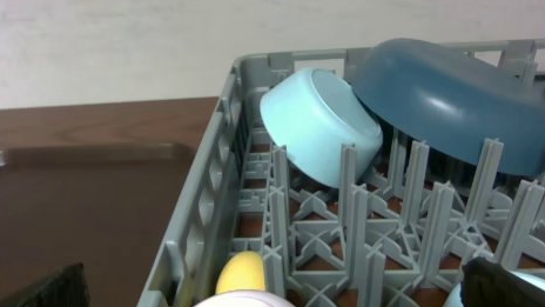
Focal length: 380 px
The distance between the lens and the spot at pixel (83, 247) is 33.9cm.
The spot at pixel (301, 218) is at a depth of 34.1cm.
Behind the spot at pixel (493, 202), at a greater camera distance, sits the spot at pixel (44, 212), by 5.7cm.
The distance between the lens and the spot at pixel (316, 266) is 29.5cm.
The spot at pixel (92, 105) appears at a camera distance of 63.0cm.
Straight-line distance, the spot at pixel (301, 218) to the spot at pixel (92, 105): 45.8cm.
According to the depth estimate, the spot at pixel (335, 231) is 31.9cm from the camera.
